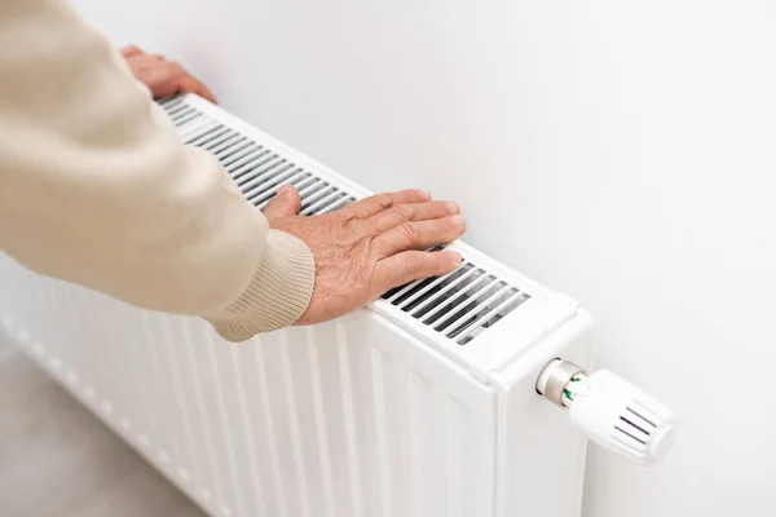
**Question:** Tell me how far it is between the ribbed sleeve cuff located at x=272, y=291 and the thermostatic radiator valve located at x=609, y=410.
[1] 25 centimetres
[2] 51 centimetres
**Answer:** [1]

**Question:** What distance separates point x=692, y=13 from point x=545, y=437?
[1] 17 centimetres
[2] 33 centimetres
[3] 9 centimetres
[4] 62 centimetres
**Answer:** [2]

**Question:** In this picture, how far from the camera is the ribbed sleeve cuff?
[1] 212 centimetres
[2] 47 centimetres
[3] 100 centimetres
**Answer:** [3]

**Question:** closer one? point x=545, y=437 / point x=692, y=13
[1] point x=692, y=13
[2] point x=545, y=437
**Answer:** [1]

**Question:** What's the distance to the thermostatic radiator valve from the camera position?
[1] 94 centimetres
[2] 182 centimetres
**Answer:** [1]

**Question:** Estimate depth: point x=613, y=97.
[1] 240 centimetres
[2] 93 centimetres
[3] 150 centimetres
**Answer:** [2]

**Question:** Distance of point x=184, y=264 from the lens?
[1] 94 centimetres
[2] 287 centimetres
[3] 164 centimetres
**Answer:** [1]

